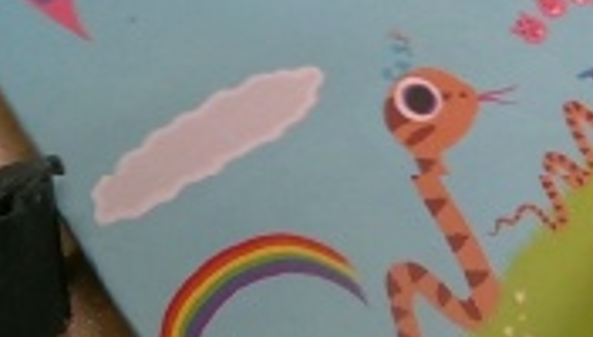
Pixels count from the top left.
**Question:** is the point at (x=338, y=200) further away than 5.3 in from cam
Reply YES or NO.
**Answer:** NO.

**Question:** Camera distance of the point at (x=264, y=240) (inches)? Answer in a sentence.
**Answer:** The point at (x=264, y=240) lies at roughly 3.3 in from the camera.

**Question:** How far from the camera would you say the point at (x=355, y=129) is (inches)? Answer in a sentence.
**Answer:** The estimated depth of the point at (x=355, y=129) from the camera is 3.5 in.

